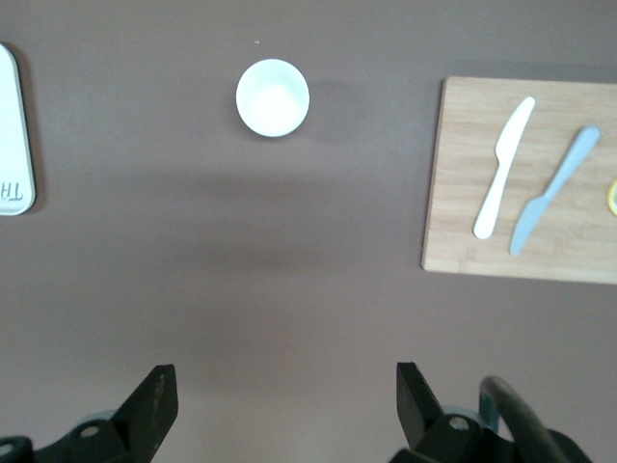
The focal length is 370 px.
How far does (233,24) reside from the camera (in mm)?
447

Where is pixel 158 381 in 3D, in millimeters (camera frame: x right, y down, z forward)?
(-55, 53, 133)

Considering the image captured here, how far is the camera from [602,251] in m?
0.47

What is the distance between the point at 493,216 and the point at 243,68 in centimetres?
35.9

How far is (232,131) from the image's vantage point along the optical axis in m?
0.47

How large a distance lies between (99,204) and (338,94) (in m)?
0.35

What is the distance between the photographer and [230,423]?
55.9 cm

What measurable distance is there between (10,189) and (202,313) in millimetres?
309

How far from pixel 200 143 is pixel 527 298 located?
1.564ft

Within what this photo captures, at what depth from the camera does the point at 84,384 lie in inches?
21.99

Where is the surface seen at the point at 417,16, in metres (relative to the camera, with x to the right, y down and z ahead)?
(0.125, -0.253, 0.434)

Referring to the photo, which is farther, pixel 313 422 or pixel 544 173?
pixel 313 422

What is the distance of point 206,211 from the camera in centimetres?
49.5

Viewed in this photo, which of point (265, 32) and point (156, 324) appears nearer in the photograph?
point (265, 32)

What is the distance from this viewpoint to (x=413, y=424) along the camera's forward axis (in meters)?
0.12

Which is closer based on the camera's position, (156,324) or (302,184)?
(302,184)

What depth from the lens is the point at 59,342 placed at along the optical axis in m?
0.55

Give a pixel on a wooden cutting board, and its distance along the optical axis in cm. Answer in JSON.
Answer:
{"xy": [524, 184], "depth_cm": 45.3}
